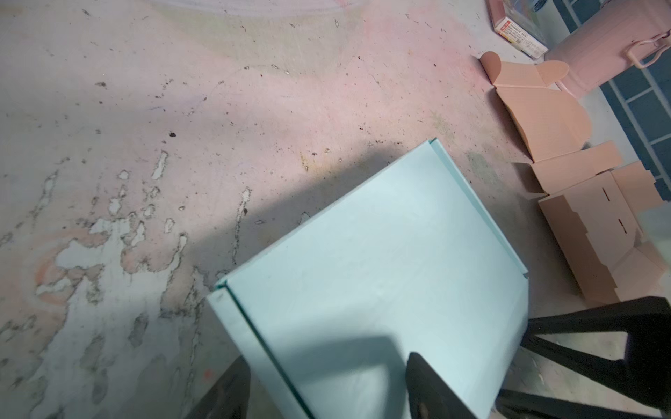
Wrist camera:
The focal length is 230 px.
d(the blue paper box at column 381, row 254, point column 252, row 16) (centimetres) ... 19.7
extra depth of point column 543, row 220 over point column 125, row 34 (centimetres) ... 11.4
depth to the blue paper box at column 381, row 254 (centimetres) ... 11.4
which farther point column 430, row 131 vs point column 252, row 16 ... point column 430, row 131
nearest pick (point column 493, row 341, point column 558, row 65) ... point column 493, row 341
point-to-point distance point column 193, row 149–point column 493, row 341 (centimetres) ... 19.9
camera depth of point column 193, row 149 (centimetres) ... 13.6
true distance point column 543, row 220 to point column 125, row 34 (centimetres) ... 38.7
